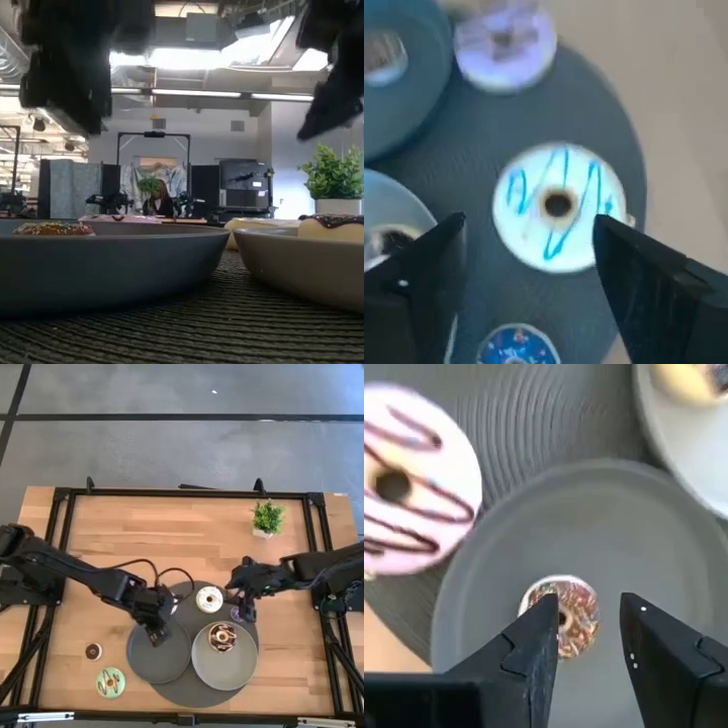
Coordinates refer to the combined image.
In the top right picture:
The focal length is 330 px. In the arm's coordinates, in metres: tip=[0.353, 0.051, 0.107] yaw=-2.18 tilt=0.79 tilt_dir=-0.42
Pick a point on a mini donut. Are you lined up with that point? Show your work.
Mini donut: pixel (517, 345)
Where the gripper would land if lowered vertically: (549, 280)
Gap right in the picture: about -0.020 m
Gap up in the picture: about -0.038 m
Picture right, in the arm's axes = (cos(yaw), sin(yaw)) = (cos(-2.18), sin(-2.18)) = (-0.572, -0.820)
Picture up, in the arm's axes = (-sin(yaw), cos(yaw)) = (0.820, -0.572)
Move = gap right * picture right + gap up * picture up = -0.020 * (-0.572, -0.820) + (-0.038) * (0.820, -0.572) = (-0.020, 0.038) m
Goal = tip + move = (0.353, 0.051) + (-0.020, 0.038) = (0.333, 0.089) m
Length of the move = sqrt((-0.020)^2 + 0.038^2) = 0.043 m
Lined up (within 0.02 m)? 0.043 >= 0.02, so no
